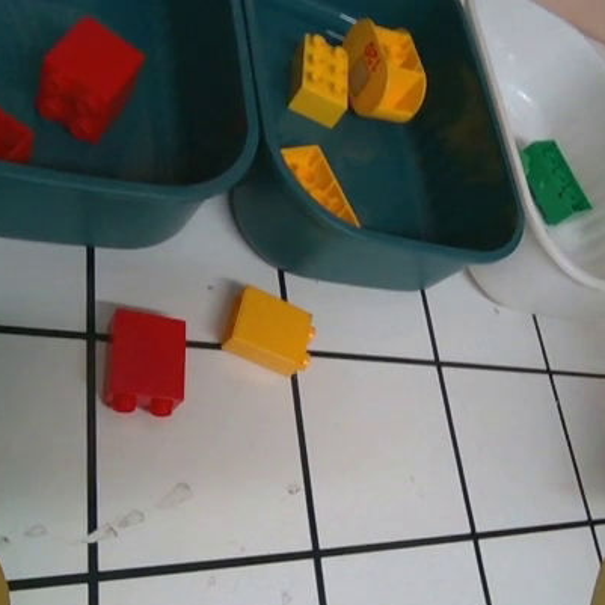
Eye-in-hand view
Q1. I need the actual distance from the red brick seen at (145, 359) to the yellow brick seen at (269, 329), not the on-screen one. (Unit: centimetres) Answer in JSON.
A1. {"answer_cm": 6.4}

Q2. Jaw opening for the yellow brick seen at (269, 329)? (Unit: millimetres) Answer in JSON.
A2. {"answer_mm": 41}

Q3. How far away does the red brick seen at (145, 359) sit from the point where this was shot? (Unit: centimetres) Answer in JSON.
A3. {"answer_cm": 25.2}

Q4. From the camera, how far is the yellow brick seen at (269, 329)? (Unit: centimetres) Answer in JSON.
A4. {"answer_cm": 28.8}

